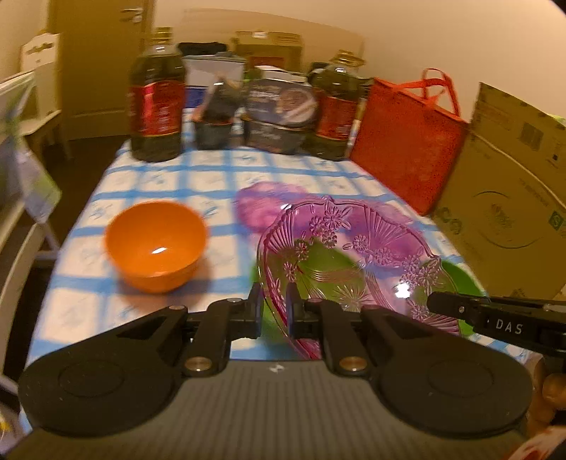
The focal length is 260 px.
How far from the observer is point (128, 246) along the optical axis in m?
0.35

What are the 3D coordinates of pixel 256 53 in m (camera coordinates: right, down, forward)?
(-0.119, -1.049, 1.387)

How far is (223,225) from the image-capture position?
1.552 ft

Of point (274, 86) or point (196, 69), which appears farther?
point (196, 69)

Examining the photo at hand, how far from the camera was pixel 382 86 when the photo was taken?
0.64 meters

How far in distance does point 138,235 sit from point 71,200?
117.0cm

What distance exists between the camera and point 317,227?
21.4 cm

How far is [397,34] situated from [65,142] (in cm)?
233.1

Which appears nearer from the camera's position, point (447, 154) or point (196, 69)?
point (447, 154)

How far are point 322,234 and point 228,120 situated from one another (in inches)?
22.40

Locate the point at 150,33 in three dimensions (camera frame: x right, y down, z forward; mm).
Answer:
(-873, -1320, 1322)

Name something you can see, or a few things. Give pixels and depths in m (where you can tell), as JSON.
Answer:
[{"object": "checked tablecloth", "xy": [212, 177], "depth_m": 0.595}, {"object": "orange bowl", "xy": [156, 244], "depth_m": 0.382}, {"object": "red bag", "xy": [407, 142], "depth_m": 0.622}, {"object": "cardboard box", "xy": [513, 184]}]

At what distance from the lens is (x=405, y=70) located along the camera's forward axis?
1.33 metres

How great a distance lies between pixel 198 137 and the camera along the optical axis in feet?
2.26

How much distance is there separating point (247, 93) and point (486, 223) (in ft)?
2.29

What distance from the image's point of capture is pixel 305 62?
5.396ft

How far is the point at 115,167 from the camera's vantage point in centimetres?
56.8

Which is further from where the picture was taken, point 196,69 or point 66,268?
point 196,69
